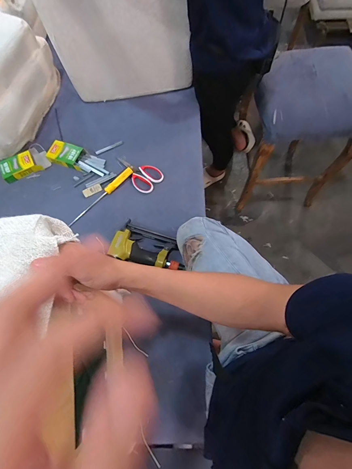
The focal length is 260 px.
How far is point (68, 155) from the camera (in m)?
0.888
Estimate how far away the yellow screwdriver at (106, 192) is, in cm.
84.6
